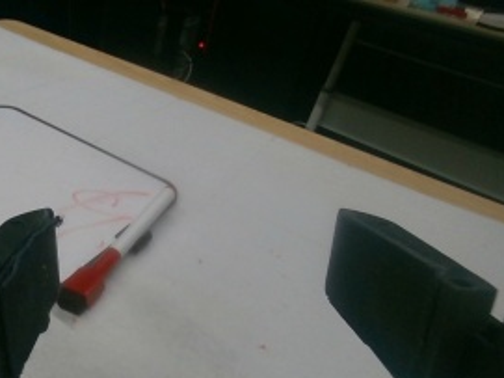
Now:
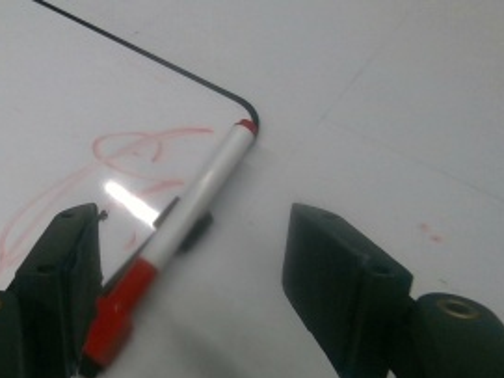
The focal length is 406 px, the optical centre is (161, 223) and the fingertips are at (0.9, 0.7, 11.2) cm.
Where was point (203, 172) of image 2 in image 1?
[145, 210]
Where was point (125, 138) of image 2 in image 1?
[94, 193]
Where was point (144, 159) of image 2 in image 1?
[106, 205]
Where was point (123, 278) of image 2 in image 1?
[100, 256]
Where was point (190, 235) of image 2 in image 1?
[138, 244]
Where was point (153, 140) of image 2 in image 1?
[112, 196]
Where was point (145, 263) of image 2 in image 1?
[114, 249]
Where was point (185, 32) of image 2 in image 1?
[128, 144]
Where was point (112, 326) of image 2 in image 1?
[94, 278]
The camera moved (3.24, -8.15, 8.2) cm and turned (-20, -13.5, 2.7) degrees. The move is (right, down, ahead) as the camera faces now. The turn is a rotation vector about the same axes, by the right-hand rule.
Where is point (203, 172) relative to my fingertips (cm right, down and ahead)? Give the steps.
Same point in image 1: (145, 210)
Lens distortion: small
With the camera's turn undone = (145, 210) rotated by (20, 13.5, -2.7) degrees = (241, 56)
Disparity in y = 56 - 172 = -116 px
Pixels from centre = 56 - 223 = -167 px
Depth = (focal length * move down - pixels from centre * move ahead) / disparity = (406 * (-8.15) - (-167) * 8.2) / (-116) = (-3308.9 - (-1369.4)) / (-116) = -1939.5 / (-116) = 16.7 cm
Right of the camera = (x - centre x) * depth / focal length = (203 - 161) * 16.7 / 406 = 1.7 cm
Down from the camera = (y - centre y) * depth / focal length = (172 - 223) * 16.7 / 406 = -2.1 cm
From the fingertips = (right, down, depth) - fingertips = (1.7, -2.1, 16.7) - (0.9, 0.7, 11.2) = (0.8, -2.8, 5.5) cm
Is that point where the fingertips would close? no
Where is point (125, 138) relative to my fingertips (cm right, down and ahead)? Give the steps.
Same point in image 1: (94, 193)
Lens distortion: small
With the camera's turn undone = (94, 193) rotated by (20, 13.5, -2.7) degrees = (185, 42)
Disparity in y = 42 - 138 = -96 px
Pixels from centre = 42 - 223 = -181 px
Depth = (focal length * move down - pixels from centre * move ahead) / disparity = (406 * (-8.15) - (-181) * 8.2) / (-96) = (-3308.9 - (-1484.2)) / (-96) = -1824.7 / (-96) = 19.0 cm
Right of the camera = (x - centre x) * depth / focal length = (125 - 161) * 19.0 / 406 = -1.7 cm
Down from the camera = (y - centre y) * depth / focal length = (138 - 223) * 19.0 / 406 = -4.0 cm
From the fingertips = (right, down, depth) - fingertips = (-1.7, -4.0, 19.0) - (0.9, 0.7, 11.2) = (-2.6, -4.7, 7.8) cm
Is that point where the fingertips would close? no
